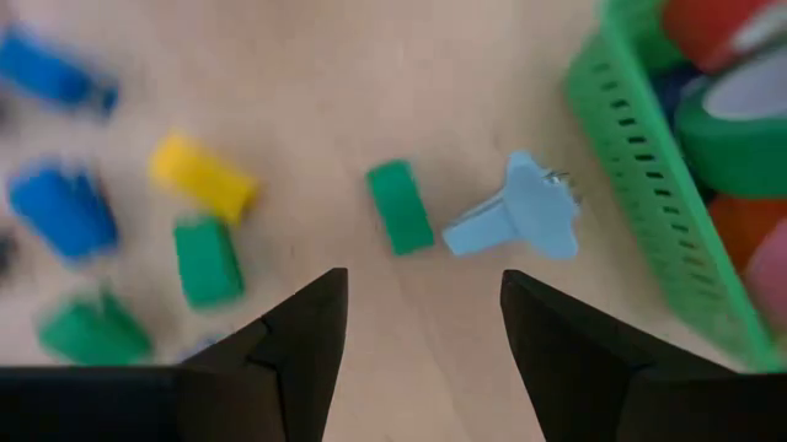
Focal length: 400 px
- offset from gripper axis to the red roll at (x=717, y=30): 91 mm to the right, then 68 mm up.
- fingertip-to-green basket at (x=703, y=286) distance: 107 mm.
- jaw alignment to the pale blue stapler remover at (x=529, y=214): 37 mm to the right, then 10 mm up.
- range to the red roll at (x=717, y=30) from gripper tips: 121 mm.
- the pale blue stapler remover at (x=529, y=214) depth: 138 mm.
